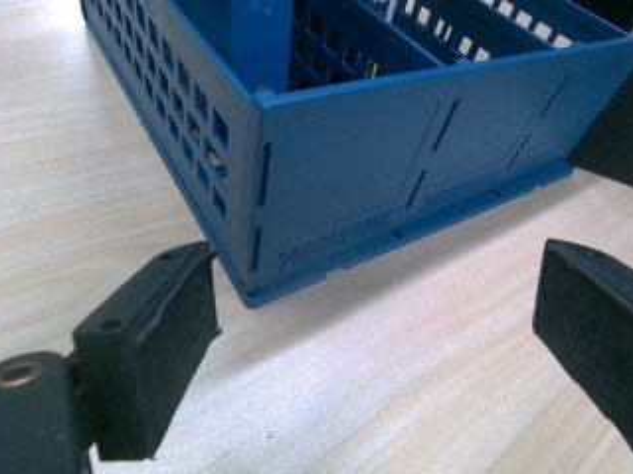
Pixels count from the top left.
Where along the depth axis is the spot at pixel column 509, row 70, counting from the camera? Roughly is fine.
17 cm.

camera to the spot at pixel column 107, row 64 distance pls
Roughly is fine.
28 cm.

Depth check: is the spot at pixel column 86, row 281 in front of the spot at pixel column 266, row 421 from the camera's point of view?
No.

